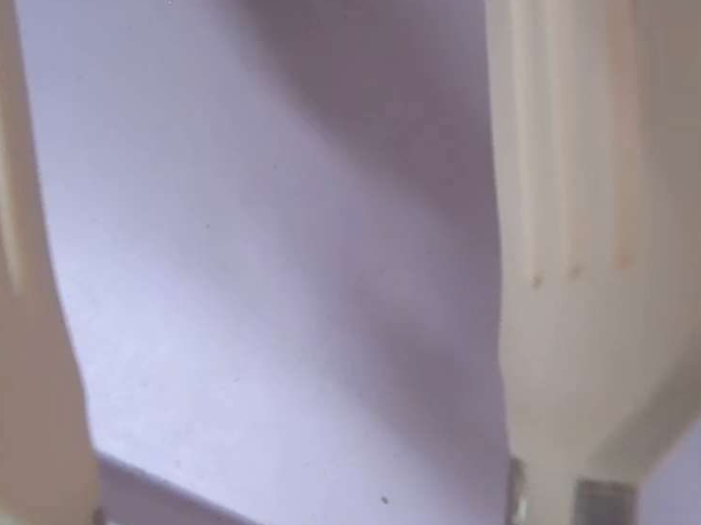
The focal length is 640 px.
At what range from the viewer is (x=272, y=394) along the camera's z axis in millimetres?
154

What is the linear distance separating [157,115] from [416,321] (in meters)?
0.073

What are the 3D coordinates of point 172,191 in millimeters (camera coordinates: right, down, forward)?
(-39, -14, 140)

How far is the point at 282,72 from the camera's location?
0.448 ft

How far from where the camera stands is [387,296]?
151mm

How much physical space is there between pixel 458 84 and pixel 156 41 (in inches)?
2.52

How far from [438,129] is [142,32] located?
6.5 centimetres

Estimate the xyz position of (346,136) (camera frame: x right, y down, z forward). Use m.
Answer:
(-0.001, -0.026, 0.141)

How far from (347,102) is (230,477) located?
89 mm

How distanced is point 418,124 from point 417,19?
0.80 inches

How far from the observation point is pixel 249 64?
5.33 inches

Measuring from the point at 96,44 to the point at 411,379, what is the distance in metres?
0.099

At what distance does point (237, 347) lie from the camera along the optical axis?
15.0cm

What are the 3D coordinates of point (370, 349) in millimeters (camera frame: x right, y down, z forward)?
(5, 20, 154)

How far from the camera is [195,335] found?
0.148 m

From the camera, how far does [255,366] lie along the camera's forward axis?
0.498 ft

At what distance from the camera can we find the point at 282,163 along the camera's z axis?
141 millimetres

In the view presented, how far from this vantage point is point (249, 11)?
133 mm
